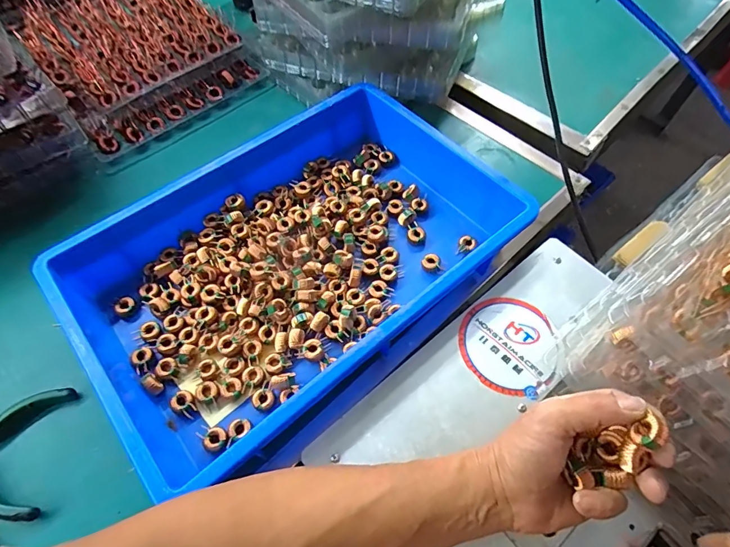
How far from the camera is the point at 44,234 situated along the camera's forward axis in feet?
1.767

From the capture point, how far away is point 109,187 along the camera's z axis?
58.2 centimetres

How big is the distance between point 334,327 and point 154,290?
20.4cm

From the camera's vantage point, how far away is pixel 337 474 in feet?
1.031

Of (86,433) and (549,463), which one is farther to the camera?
(86,433)

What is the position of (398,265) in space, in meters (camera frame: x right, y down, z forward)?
(0.038, -0.009, 0.481)

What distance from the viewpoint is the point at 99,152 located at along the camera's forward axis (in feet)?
1.830

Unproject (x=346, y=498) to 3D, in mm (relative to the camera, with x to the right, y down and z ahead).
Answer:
(-13, 157, 294)

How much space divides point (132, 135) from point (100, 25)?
0.219 meters

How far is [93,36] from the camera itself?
621mm

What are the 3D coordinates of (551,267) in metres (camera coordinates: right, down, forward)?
(0.197, -0.006, 0.446)

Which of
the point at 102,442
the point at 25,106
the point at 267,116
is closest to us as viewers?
the point at 102,442

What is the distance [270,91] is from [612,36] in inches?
25.58

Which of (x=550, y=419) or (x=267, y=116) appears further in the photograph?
(x=267, y=116)

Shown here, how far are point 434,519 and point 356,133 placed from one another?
1.500 feet

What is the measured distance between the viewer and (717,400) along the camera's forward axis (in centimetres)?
30.2

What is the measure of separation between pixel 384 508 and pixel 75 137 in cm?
53.6

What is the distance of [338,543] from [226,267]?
29.4 cm

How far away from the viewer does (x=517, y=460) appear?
0.945ft

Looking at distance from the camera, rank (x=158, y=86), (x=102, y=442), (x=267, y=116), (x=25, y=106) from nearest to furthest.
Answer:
(x=102, y=442) → (x=25, y=106) → (x=158, y=86) → (x=267, y=116)

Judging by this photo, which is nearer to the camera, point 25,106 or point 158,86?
point 25,106

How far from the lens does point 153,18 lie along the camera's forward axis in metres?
0.631

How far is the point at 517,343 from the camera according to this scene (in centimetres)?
40.4
